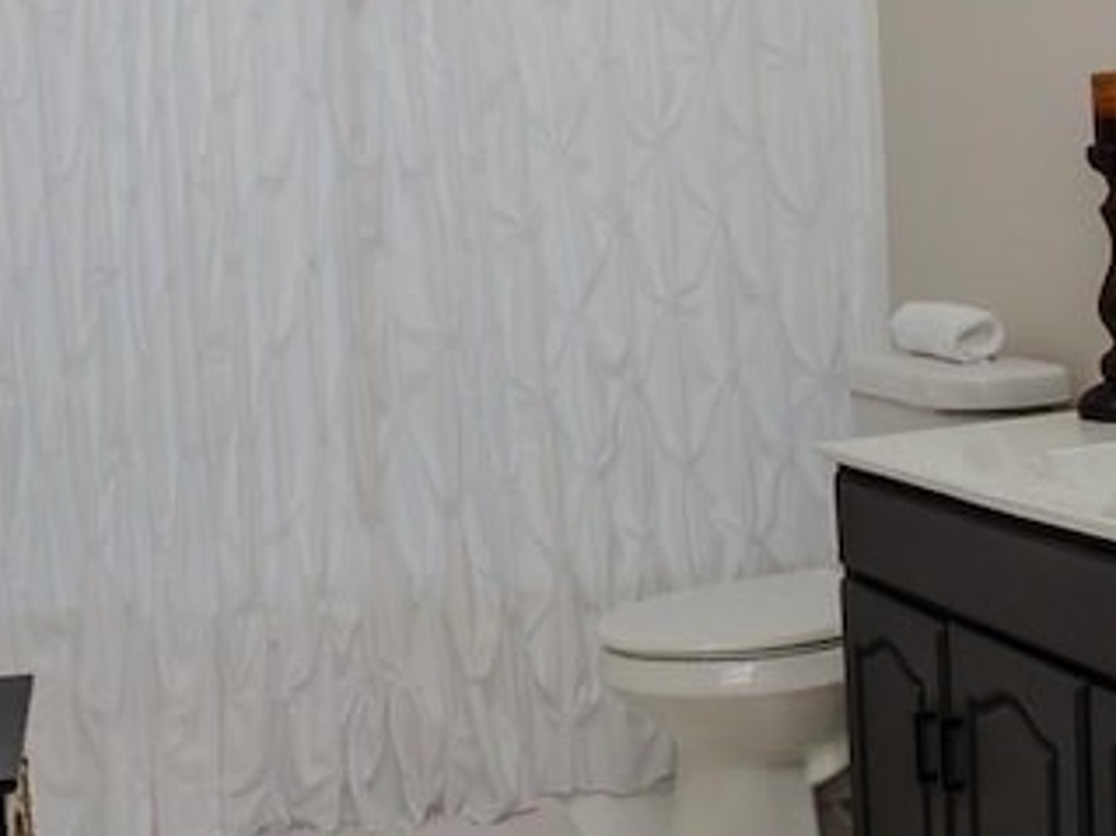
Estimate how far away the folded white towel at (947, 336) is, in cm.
254.5
